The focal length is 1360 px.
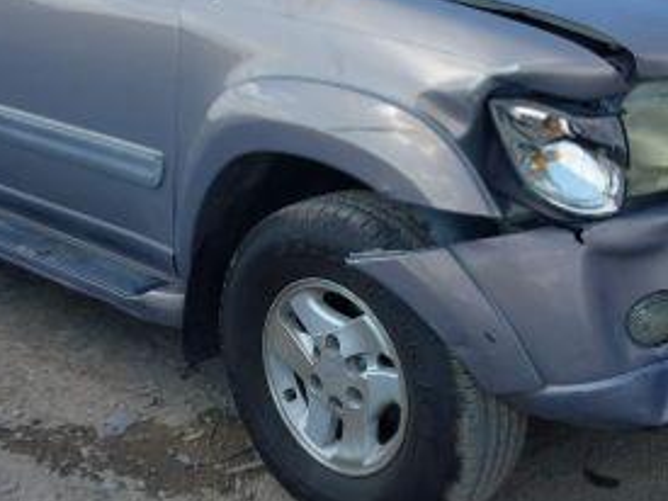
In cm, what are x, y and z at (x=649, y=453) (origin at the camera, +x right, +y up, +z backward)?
(84, -53, -371)

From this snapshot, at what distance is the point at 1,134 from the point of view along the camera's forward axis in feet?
13.1

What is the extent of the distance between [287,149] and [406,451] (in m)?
0.72

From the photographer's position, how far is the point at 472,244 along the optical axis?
9.11ft

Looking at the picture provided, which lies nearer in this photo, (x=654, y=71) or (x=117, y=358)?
(x=654, y=71)

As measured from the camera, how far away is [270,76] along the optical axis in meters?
3.12

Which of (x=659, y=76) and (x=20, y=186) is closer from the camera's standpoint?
(x=659, y=76)

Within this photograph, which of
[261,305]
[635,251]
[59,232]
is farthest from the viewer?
[59,232]

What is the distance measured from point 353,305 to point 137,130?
80cm

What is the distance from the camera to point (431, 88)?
9.19 ft

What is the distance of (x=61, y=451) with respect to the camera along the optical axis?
371cm

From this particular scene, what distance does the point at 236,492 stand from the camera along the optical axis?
11.5 ft

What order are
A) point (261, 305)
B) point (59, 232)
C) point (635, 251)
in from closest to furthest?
1. point (635, 251)
2. point (261, 305)
3. point (59, 232)

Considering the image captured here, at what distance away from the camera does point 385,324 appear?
9.82ft

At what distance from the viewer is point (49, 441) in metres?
3.76

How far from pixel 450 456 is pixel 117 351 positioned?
1656mm

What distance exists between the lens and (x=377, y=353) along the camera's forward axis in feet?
10.2

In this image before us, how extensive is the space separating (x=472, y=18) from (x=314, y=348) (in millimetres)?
875

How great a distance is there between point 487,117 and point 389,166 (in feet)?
0.76

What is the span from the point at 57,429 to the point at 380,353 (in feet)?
3.81

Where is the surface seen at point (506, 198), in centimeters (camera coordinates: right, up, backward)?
(35, 11, -278)

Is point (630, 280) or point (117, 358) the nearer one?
point (630, 280)

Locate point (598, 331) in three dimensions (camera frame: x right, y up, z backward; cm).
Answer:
(52, -16, -272)
